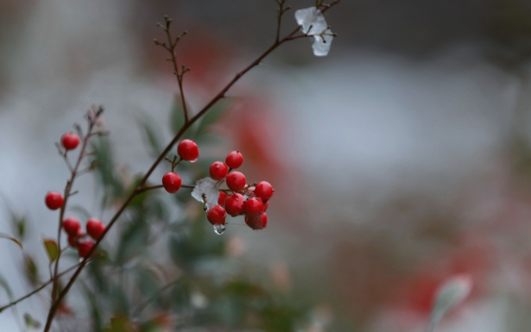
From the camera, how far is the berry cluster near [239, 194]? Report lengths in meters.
about 0.338m
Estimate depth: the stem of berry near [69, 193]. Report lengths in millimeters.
about 372mm
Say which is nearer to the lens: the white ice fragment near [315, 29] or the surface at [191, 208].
the white ice fragment near [315, 29]
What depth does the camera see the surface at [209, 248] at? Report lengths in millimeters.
about 500mm
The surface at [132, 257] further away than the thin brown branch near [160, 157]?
yes
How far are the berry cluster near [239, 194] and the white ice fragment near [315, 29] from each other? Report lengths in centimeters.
about 6.9cm
